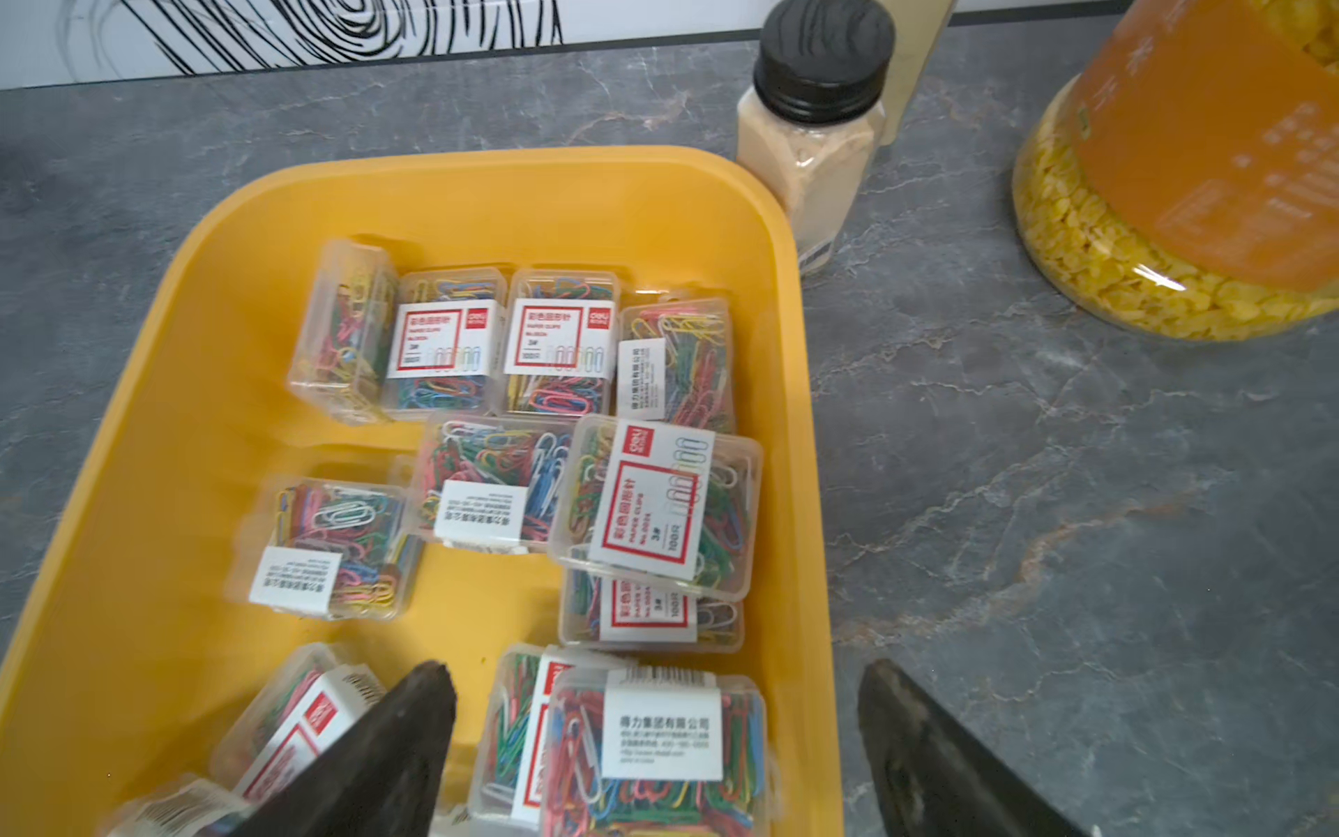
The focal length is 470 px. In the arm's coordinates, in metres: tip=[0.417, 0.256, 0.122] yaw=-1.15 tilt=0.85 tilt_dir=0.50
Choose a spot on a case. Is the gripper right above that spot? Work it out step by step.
Case: at (653, 747)
Going straight down, the gripper lands at: (677, 656)
Error right in the picture ≈ -0.007 m
Error up in the picture ≈ -0.022 m
Picture right, in the arm's axes = (cos(yaw), sin(yaw)) = (cos(-1.15), sin(-1.15)) = (0.408, -0.913)
Picture up, in the arm's axes = (-sin(yaw), cos(yaw)) = (0.913, 0.408)
Move = error right · picture right + error up · picture up = -0.007 · (0.408, -0.913) + (-0.022) · (0.913, 0.408) = (-0.023, -0.003) m
Goal = tip + move = (0.417, 0.256) + (-0.023, -0.003) = (0.394, 0.253) m
Length of the move = √((-0.023)² + (-0.003)²) = 0.023 m
Lined up (within 0.02 m)? 0.023 ≥ 0.02, so no
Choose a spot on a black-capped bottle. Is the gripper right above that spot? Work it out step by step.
Black-capped bottle: at (811, 131)
Going straight down, the gripper lands at: (677, 656)
Error right in the picture ≈ 0.050 m
Error up in the picture ≈ 0.153 m
Picture right, in the arm's axes = (cos(yaw), sin(yaw)) = (cos(-1.15), sin(-1.15)) = (0.408, -0.913)
Picture up, in the arm's axes = (-sin(yaw), cos(yaw)) = (0.913, 0.408)
Move = error right · picture right + error up · picture up = 0.050 · (0.408, -0.913) + 0.153 · (0.913, 0.408) = (0.160, 0.017) m
Goal = tip + move = (0.417, 0.256) + (0.160, 0.017) = (0.577, 0.273) m
Length of the move = √(0.160² + 0.017²) = 0.161 m
Lined up (within 0.02 m)? 0.161 ≥ 0.02, so no
